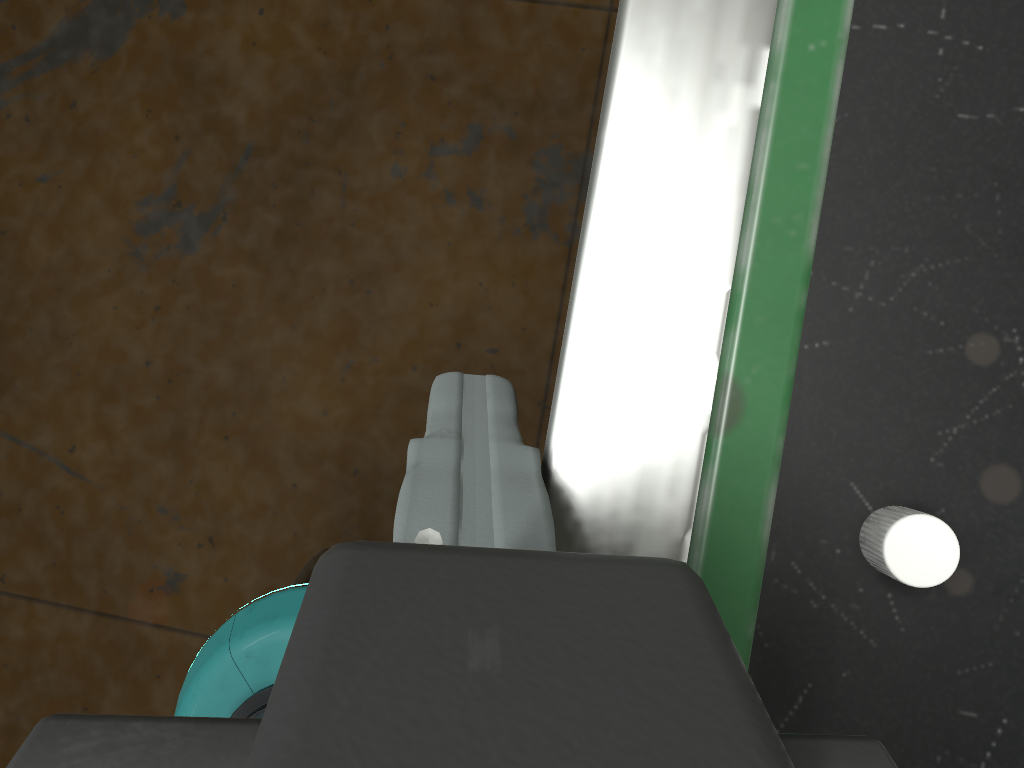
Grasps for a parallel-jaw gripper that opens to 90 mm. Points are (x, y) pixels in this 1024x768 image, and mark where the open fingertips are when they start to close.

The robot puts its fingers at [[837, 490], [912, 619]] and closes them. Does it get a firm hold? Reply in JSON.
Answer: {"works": true}

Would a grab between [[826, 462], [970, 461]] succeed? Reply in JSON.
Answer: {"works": false, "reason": "misses"}

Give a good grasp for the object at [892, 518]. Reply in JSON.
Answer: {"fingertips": [[871, 606], [922, 475]]}

